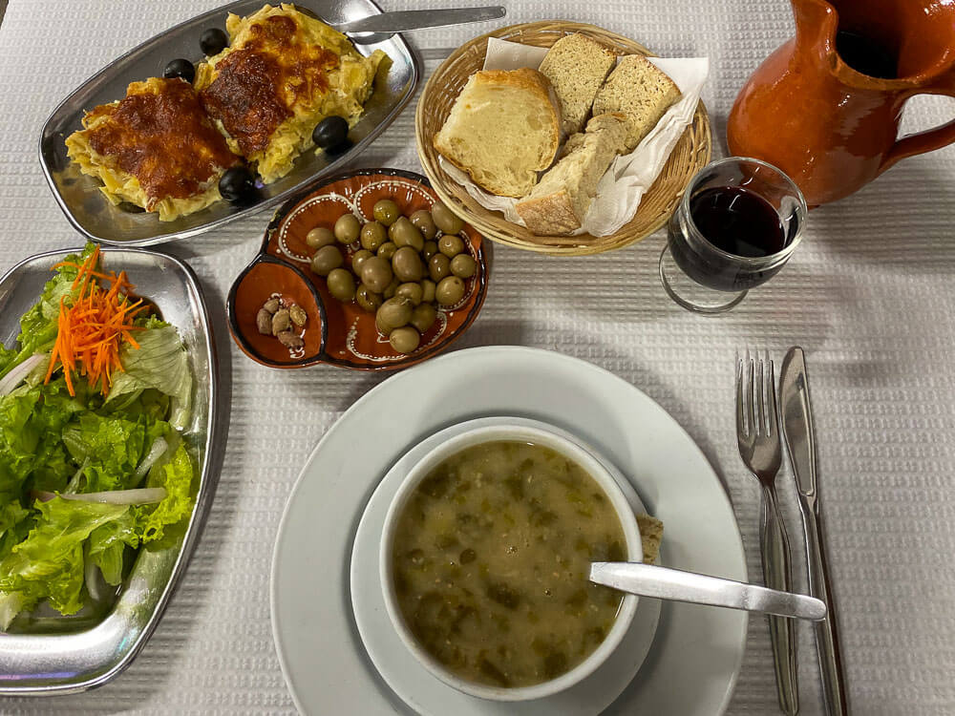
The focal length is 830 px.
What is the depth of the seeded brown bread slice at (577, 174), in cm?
55.9
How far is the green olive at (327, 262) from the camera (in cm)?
58.1
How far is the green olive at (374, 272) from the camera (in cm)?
57.0
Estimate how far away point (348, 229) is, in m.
0.589
